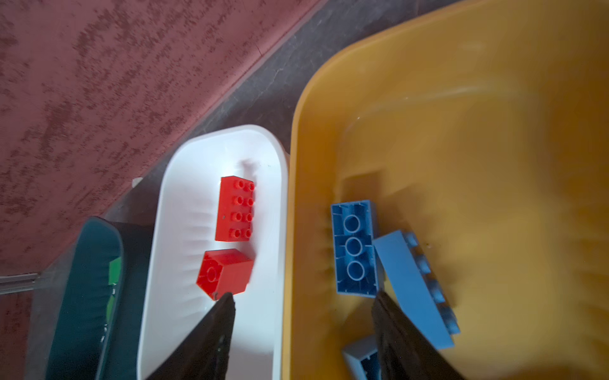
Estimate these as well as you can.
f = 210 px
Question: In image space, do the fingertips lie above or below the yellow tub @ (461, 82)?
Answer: below

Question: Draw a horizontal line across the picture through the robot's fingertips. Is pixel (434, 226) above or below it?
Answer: above

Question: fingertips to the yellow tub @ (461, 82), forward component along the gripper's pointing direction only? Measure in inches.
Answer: 4.1

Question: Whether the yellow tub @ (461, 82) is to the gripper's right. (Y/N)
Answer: Y

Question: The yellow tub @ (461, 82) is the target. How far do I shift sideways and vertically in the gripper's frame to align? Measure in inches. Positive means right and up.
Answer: 4.6, 3.1

